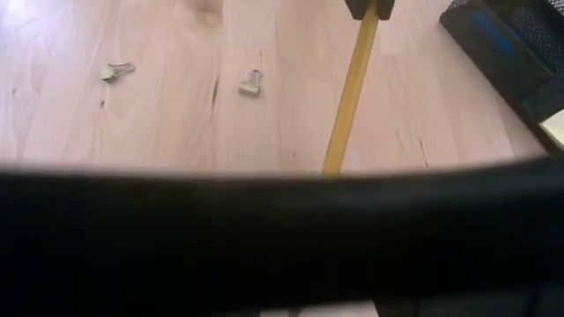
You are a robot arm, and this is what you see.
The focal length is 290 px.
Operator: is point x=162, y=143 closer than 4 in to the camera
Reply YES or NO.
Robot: NO.
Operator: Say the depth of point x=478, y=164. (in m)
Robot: Maybe 0.225 m.
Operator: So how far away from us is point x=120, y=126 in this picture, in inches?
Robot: Point x=120, y=126 sits about 8.6 in away.
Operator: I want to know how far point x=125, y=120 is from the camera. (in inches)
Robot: Depth: 8.6 in.
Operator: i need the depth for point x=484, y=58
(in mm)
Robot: Roughly 250 mm.
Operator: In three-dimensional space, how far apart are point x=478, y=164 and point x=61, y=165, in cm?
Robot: About 31.7 cm.
